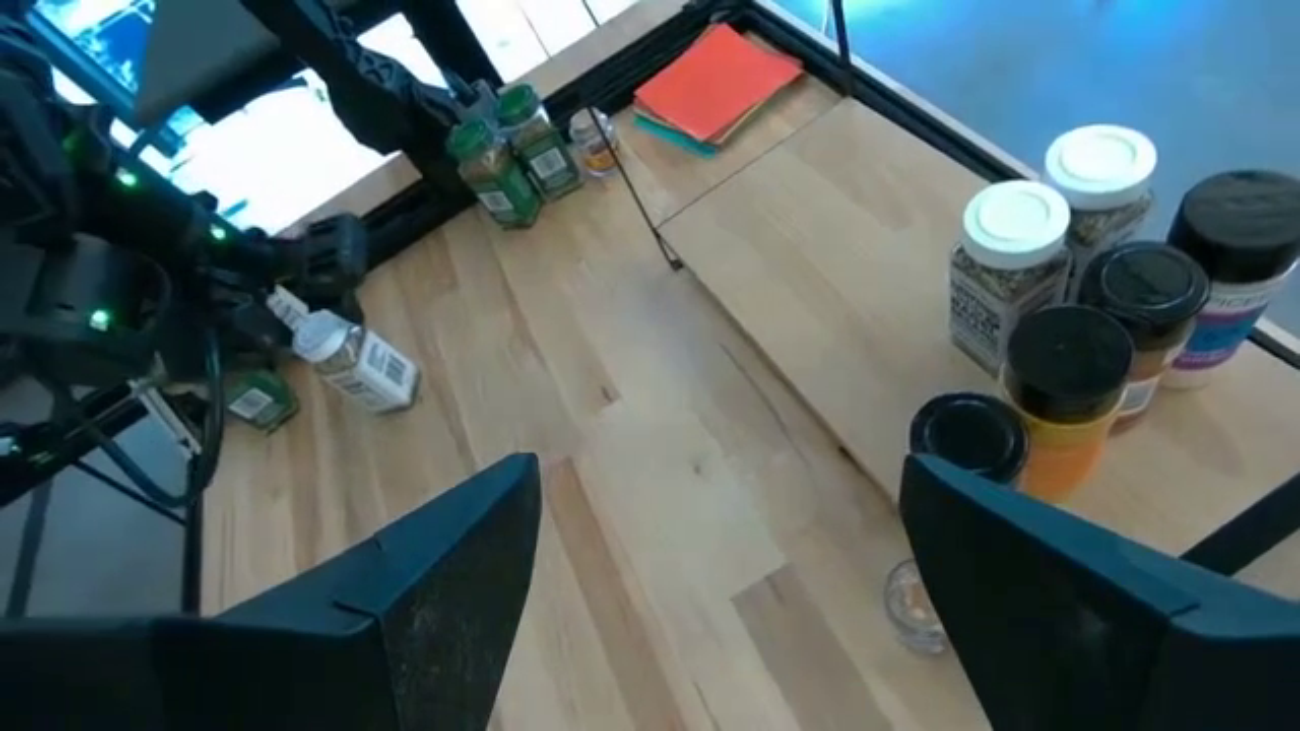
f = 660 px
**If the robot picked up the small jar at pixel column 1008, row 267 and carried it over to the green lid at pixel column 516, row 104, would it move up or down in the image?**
Up

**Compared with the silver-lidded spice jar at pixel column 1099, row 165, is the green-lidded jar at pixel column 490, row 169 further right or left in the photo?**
Left

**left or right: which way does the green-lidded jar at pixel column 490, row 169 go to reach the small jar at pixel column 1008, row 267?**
Right

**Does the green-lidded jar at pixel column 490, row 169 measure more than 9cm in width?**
No

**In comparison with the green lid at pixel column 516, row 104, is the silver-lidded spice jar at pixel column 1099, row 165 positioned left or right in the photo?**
Right

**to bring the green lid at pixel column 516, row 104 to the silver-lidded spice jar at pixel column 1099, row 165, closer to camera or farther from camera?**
Closer

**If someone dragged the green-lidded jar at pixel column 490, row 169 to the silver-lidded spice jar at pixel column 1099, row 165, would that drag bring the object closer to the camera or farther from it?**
Closer

